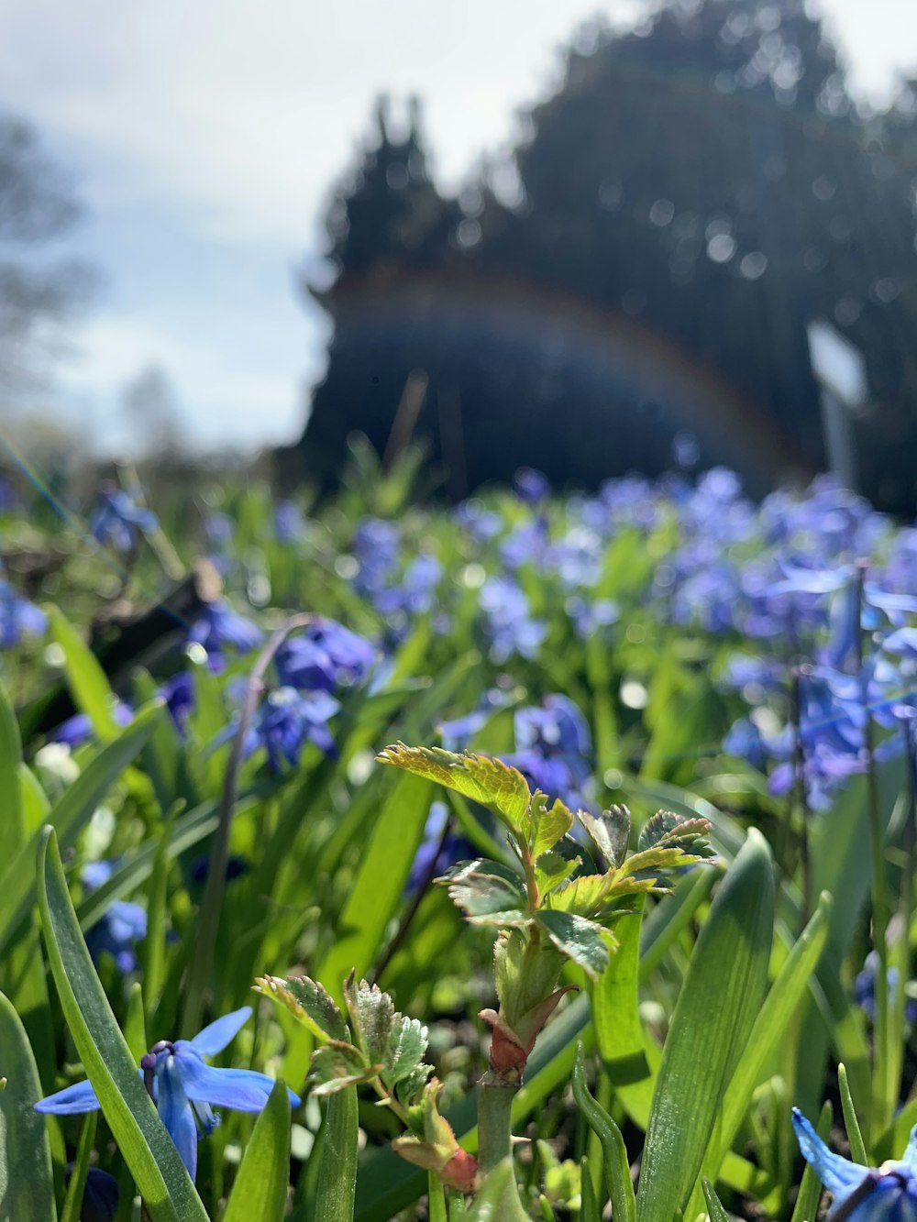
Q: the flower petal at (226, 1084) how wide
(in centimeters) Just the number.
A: 0.4
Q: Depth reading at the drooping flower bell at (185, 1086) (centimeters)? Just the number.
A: 15.4
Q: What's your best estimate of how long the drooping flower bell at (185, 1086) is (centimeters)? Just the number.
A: 2.6
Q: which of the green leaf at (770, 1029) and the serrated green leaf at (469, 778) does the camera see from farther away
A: green leaf
